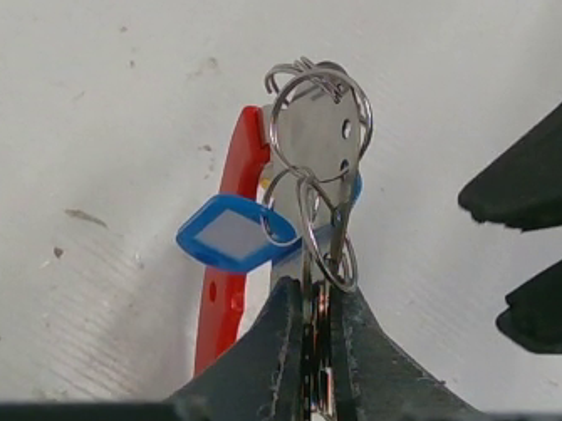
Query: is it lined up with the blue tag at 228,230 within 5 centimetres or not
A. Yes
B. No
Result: A.
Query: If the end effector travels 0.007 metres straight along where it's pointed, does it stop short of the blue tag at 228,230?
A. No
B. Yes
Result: B.
